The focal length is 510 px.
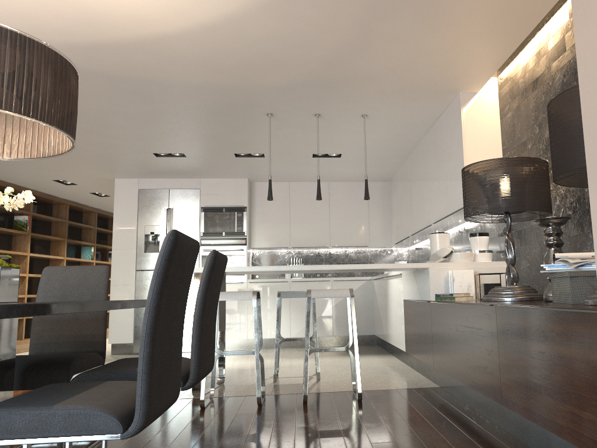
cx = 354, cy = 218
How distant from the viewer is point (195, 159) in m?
6.54

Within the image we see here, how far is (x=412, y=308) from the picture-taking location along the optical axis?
4.93 m

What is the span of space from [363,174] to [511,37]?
4166 millimetres

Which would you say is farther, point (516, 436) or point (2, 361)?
point (516, 436)

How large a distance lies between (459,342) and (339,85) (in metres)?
2.30

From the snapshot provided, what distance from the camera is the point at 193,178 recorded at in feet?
24.9

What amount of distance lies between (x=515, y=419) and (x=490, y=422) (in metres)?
0.35

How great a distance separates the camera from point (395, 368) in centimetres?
519

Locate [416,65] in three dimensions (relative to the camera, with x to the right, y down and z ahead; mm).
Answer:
(480, -1190, 3983)

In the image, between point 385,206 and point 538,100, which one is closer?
point 538,100

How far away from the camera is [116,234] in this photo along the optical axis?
24.1 feet

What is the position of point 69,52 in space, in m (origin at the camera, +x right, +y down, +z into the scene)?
(-2.02, -1.18, 3.62)

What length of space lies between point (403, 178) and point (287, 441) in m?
4.77

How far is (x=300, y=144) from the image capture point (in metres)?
6.02

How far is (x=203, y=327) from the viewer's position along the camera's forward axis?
2.15 meters

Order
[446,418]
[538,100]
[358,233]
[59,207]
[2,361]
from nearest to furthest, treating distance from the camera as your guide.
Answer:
1. [2,361]
2. [446,418]
3. [538,100]
4. [358,233]
5. [59,207]

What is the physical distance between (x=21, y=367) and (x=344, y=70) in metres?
2.89

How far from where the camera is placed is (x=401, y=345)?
5.47m

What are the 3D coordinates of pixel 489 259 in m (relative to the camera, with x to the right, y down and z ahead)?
(1.19, 0.36, 4.52)

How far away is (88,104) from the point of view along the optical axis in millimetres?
4597

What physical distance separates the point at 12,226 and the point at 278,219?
4.16 metres

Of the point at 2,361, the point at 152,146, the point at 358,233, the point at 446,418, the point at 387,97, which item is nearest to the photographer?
the point at 2,361

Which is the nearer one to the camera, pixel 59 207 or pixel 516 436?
pixel 516 436
